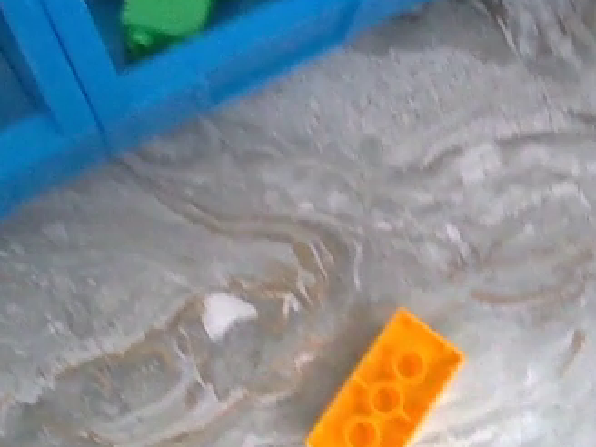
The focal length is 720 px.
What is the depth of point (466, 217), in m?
0.32
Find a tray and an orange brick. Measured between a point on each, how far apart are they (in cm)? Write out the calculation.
Tray: at (262, 35), depth ≈ 26.4 cm
Orange brick: at (386, 400), depth ≈ 26.9 cm
Offset across the image ≈ 14.4 cm
Depth offset = 26.9 - 26.4 = 0.5 cm
Total distance = sqrt(offset across the image^2 + depth offset^2) = sqrt(14.4^2 + 0.5^2) = 14.4 cm
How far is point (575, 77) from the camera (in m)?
0.34
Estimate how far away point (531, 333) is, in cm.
30.5
